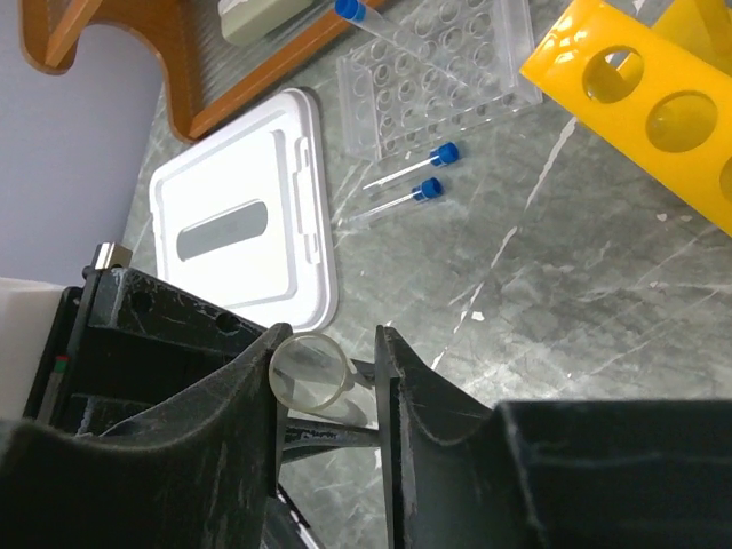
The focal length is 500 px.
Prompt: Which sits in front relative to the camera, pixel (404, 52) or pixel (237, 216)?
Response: pixel (404, 52)

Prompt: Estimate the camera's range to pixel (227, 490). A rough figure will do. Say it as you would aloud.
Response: three inches

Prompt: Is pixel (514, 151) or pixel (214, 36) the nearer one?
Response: pixel (514, 151)

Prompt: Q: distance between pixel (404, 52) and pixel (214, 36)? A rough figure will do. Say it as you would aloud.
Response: eleven inches

